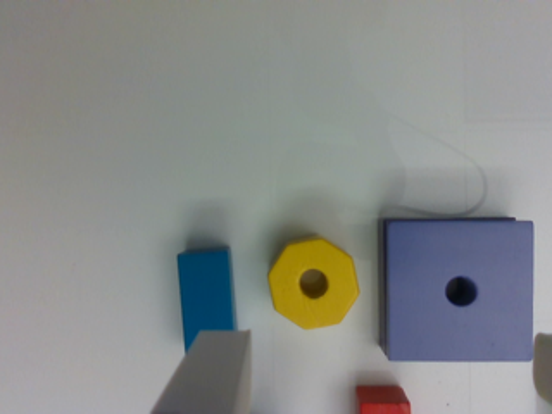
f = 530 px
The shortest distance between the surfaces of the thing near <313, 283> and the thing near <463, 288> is 1.5 centimeters.
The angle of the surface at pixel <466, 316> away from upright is 90 deg.
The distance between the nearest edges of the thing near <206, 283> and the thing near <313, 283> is 2.1 centimeters.
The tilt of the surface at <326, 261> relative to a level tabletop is 1 deg.
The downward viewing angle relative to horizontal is 88 deg.
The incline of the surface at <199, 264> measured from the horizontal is 2 deg.
